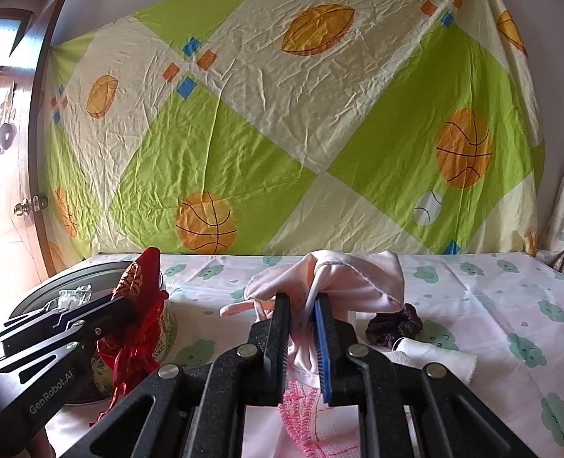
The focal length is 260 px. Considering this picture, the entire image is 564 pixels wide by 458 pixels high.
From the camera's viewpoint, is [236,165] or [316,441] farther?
[236,165]

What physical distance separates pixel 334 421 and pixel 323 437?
1.3 centimetres

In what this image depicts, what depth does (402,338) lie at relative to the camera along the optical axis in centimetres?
21.2

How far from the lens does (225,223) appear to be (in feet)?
1.716

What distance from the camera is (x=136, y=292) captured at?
16.0 centimetres

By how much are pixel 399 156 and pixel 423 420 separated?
0.466 metres

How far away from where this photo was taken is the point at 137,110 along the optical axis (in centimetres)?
48.1

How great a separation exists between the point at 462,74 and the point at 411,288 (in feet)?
1.424

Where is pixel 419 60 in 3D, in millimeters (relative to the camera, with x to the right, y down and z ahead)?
(252, -321, 351)

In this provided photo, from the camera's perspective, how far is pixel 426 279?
0.365 metres

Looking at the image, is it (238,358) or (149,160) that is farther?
(149,160)

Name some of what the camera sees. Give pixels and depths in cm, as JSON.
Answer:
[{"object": "pale pink garment", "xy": [338, 277], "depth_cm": 11.6}, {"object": "bed sheet", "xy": [504, 310], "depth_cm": 23.2}]

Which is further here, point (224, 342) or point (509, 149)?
point (509, 149)

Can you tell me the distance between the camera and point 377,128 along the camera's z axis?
415 mm

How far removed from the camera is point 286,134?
443 mm

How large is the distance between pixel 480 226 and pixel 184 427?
0.574m

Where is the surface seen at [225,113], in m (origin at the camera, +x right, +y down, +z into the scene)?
(-0.112, -0.224, 0.451)

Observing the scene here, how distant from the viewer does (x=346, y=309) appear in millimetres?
119
